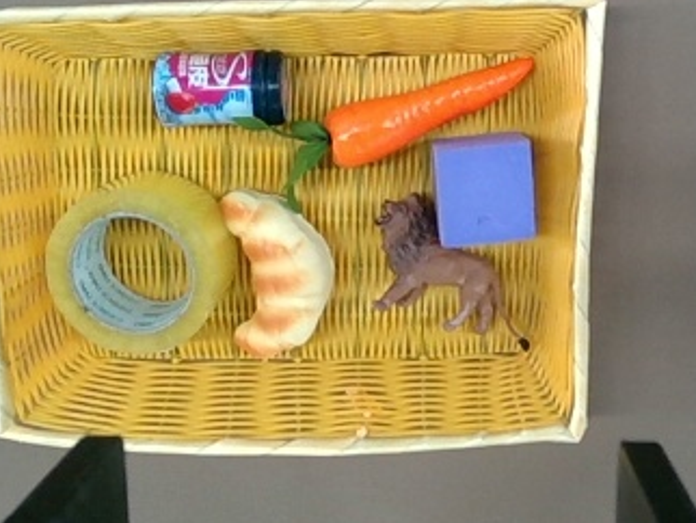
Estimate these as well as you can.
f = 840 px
claw tip to the croissant distance	15.1 inches
measured depth of the tape	21.5 inches
lateral gap to the tape	left by 7.5 inches
